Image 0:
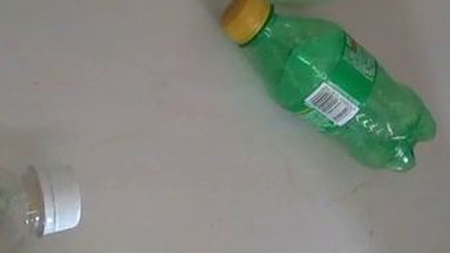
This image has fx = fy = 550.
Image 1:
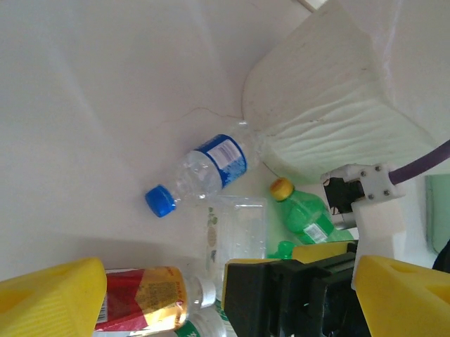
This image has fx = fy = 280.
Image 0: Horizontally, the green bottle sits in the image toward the right.
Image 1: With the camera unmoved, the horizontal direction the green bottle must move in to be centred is left.
